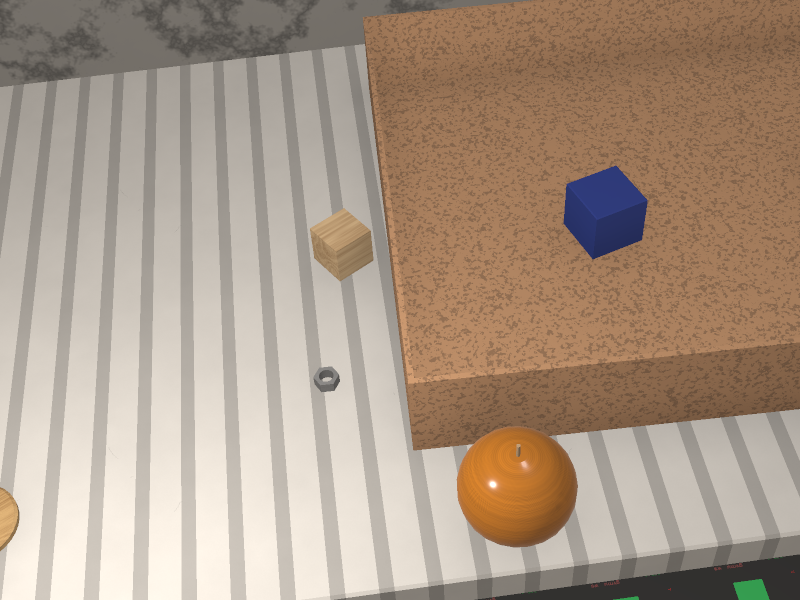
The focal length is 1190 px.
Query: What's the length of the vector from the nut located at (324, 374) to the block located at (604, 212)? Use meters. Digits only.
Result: 0.241
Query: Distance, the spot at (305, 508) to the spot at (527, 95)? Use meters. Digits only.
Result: 0.452
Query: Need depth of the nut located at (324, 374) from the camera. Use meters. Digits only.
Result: 0.857
